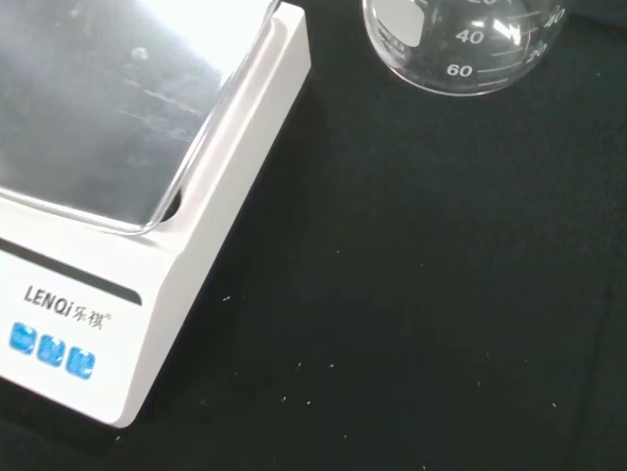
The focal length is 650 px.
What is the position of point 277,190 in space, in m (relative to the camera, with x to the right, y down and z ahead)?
(-0.021, -0.026, 0.380)

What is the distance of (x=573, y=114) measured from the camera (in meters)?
0.39

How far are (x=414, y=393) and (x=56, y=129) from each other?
8.70 inches

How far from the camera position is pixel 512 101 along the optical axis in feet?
1.30

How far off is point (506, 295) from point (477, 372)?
0.151 ft

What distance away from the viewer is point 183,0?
0.34 m

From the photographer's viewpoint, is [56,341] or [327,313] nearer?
[56,341]

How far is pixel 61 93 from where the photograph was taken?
325 millimetres

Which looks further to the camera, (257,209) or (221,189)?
(257,209)

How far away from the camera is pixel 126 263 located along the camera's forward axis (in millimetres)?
305

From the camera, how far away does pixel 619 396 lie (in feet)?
1.08

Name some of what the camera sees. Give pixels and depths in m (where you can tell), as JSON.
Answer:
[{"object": "beaker", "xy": [457, 43]}, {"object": "balance", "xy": [138, 166], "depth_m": 0.308}]

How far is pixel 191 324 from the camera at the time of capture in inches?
13.88

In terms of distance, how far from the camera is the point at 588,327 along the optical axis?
34.2cm

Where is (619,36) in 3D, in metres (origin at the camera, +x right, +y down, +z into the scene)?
(0.193, -0.126, 0.412)

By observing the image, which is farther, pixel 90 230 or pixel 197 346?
pixel 197 346

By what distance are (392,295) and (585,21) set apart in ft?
0.73

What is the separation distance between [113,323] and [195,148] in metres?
0.09
